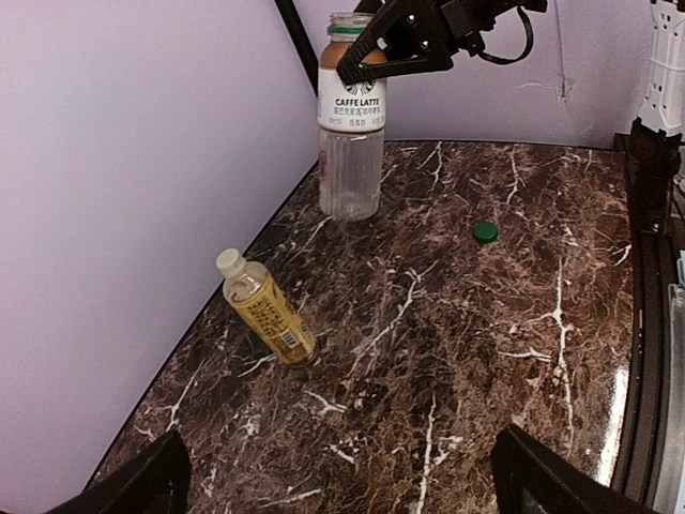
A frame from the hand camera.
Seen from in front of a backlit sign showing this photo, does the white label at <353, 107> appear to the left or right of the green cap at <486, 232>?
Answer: Left
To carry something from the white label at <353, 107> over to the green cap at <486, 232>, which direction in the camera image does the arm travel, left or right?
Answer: Right
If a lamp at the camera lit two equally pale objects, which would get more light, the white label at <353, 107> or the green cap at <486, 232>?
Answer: The white label
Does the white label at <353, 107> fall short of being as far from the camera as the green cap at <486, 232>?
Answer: Yes
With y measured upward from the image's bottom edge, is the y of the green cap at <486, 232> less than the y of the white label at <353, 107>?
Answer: Yes
